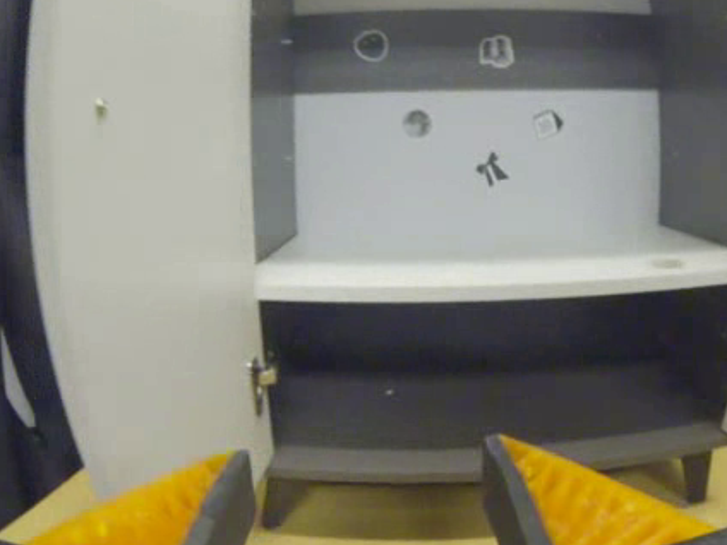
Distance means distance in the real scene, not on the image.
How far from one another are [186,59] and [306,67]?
0.419 metres

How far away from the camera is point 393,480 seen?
1.692 feet

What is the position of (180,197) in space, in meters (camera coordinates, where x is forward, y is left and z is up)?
(0.321, 0.113, 0.049)

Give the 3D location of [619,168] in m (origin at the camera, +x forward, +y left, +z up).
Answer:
(0.697, -0.361, 0.153)

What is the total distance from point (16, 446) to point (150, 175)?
3.201 feet

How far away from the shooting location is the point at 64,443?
1019mm

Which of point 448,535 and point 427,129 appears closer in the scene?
point 448,535

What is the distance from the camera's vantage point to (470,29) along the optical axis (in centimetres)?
65.8

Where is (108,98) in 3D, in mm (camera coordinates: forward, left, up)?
(230, 124, 90)

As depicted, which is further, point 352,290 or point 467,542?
point 467,542

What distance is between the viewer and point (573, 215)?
72.4 centimetres

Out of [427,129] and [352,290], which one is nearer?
[352,290]

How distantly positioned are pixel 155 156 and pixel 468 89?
0.518 meters

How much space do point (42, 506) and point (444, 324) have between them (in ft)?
1.978

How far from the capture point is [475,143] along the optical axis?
0.706m

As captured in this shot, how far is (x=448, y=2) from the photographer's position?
648 millimetres

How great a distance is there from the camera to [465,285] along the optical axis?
1.542ft

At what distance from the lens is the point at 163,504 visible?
122mm

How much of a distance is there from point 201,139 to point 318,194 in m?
0.402

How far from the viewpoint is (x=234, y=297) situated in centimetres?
42.4

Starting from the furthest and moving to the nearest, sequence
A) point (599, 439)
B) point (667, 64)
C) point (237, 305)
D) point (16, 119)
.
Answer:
1. point (16, 119)
2. point (667, 64)
3. point (599, 439)
4. point (237, 305)

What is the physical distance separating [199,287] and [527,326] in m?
0.511

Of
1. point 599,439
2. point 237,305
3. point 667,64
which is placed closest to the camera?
point 237,305
